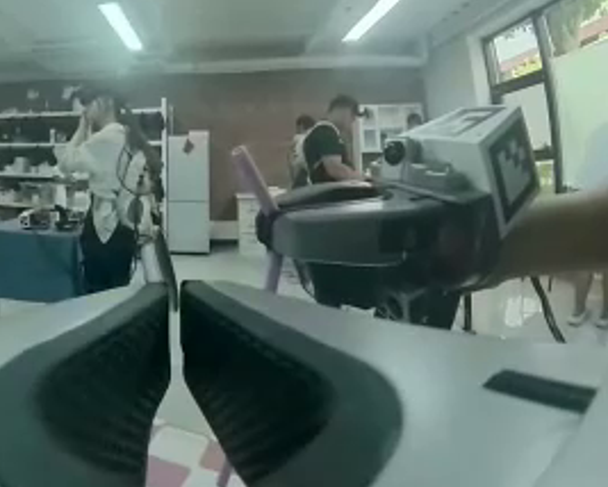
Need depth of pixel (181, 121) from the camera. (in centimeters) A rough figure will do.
I'd say 407 cm.
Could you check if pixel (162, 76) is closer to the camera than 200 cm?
no
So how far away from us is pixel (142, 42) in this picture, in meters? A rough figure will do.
Around 3.06 m.
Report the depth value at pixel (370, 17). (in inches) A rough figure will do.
Its depth is about 123 in.
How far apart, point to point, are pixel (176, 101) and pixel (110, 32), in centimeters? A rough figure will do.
Best guess: 128 cm.
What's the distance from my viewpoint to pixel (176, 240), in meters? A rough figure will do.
I'd estimate 4.17 m.
